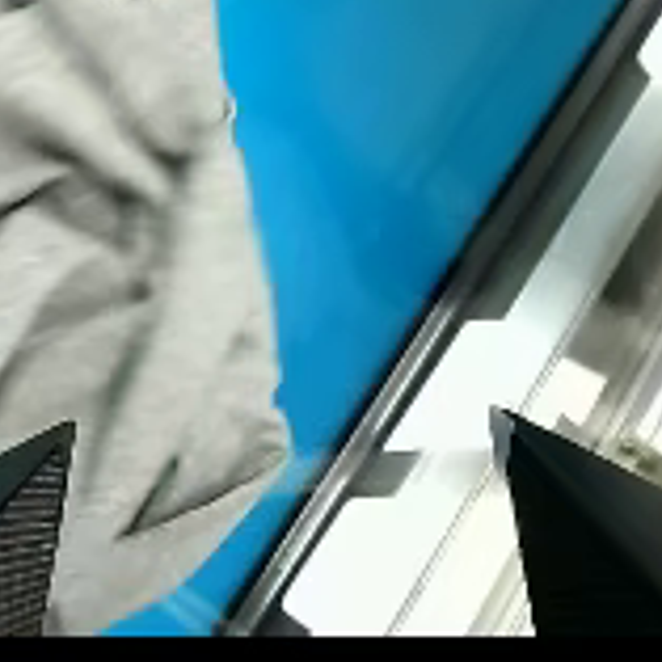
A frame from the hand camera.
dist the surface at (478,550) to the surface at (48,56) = 297 millimeters
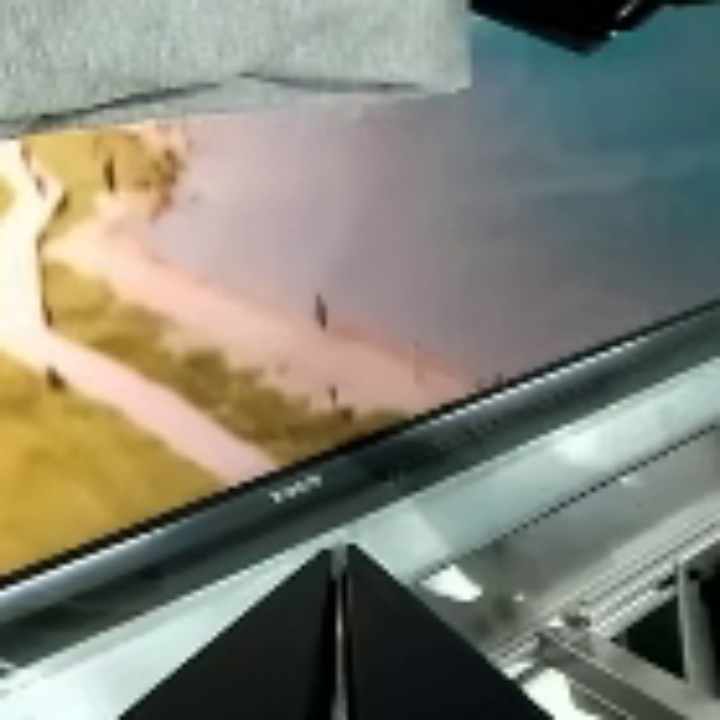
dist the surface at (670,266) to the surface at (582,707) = 261 millimeters
